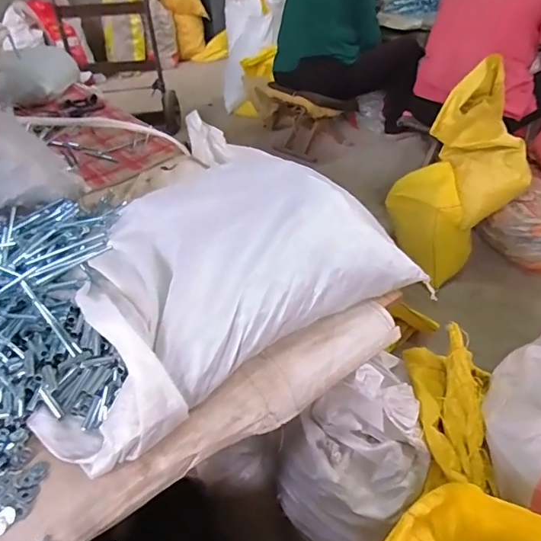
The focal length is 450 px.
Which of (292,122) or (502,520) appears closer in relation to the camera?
(502,520)

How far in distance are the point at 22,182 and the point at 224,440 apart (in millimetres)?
529

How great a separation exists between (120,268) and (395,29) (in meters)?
2.182

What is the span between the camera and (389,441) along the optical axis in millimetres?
728

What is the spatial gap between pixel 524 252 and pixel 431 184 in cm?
36.8

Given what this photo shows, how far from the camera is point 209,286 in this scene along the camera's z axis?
0.630 metres

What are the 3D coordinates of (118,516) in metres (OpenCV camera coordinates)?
(-0.169, 0.274, 0.505)

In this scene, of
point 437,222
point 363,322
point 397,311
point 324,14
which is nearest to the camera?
point 363,322

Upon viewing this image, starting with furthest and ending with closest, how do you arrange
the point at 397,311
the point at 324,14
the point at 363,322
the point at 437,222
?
the point at 324,14 → the point at 437,222 → the point at 397,311 → the point at 363,322

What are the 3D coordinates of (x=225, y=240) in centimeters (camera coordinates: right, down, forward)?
(-6.9, -4.6, 68.9)

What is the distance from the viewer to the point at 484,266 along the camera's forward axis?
1515 millimetres

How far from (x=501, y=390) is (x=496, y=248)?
878mm

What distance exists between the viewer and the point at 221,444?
1.865ft

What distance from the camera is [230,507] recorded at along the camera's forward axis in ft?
3.116

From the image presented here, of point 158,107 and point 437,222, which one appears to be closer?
point 437,222

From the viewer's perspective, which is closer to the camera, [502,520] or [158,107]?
[502,520]

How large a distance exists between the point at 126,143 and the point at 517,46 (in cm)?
127.3

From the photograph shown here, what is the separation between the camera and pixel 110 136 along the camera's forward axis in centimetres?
134.6

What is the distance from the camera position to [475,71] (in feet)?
4.037

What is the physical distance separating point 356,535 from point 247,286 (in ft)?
1.378

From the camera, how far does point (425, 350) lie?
81.5 centimetres

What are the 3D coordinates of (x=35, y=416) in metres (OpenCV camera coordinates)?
(-0.304, 0.189, 0.587)

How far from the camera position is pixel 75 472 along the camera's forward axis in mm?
531
